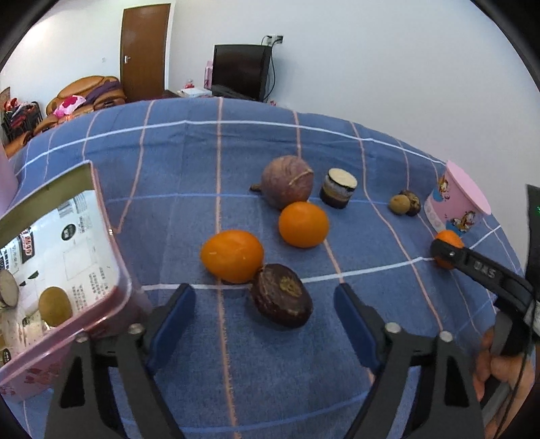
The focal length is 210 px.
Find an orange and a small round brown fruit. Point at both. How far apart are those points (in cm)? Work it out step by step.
Orange: pixel (304, 224), depth ≈ 14.9 cm
Small round brown fruit: pixel (400, 205), depth ≈ 21.4 cm
Offset in the image plane ≈ 14.1 cm
Depth offset = 21.4 - 14.9 = 6.5 cm
Distance = sqrt(offset in the image plane^2 + depth offset^2) = sqrt(14.1^2 + 6.5^2) = 15.5 cm
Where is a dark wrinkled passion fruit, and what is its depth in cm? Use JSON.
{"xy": [280, 296], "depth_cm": 10.9}
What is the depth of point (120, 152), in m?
0.182
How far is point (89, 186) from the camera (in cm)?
14.8
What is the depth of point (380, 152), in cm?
23.9
